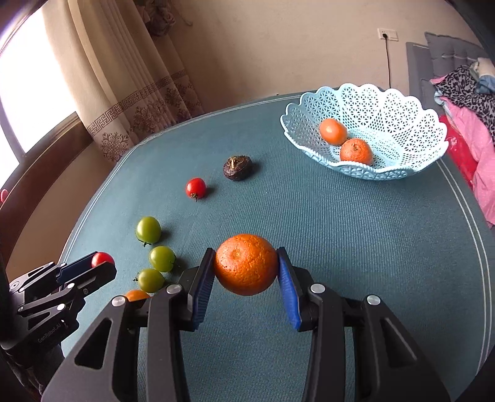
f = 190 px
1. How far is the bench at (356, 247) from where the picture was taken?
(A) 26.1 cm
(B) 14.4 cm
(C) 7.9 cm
(B) 14.4 cm
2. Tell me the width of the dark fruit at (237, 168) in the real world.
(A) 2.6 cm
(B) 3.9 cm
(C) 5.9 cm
(B) 3.9 cm
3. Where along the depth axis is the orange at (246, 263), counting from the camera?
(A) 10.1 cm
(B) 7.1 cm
(A) 10.1 cm
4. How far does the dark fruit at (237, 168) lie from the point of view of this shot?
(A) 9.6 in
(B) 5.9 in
(A) 9.6 in
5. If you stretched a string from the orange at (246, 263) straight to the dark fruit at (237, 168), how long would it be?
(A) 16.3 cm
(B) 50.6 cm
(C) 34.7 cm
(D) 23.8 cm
(A) 16.3 cm
